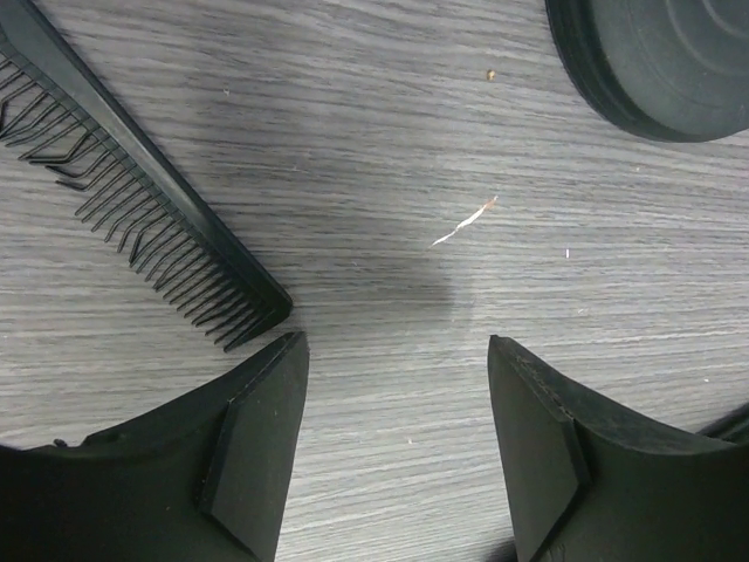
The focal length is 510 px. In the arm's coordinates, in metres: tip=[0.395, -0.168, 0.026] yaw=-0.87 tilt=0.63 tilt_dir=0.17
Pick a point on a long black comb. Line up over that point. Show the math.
Long black comb: pixel (6, 55)
Going straight down, the gripper lands at: (382, 328)
Gap right in the picture ≈ -0.082 m
Gap up in the picture ≈ 0.076 m
Picture right, in the arm's axes = (cos(yaw), sin(yaw)) = (cos(-0.87), sin(-0.87)) = (0.645, -0.764)
Picture up, in the arm's axes = (-sin(yaw), cos(yaw)) = (0.764, 0.645)
Move = gap right * picture right + gap up * picture up = -0.082 * (0.645, -0.764) + 0.076 * (0.764, 0.645) = (0.005, 0.112) m
Target = tip + move = (0.395, -0.168) + (0.005, 0.112) = (0.400, -0.056) m
Distance to move = sqrt(0.005^2 + 0.112^2) = 0.112 m
Lined up to begin with (within 0.02 m)? 0.112 >= 0.02, so no
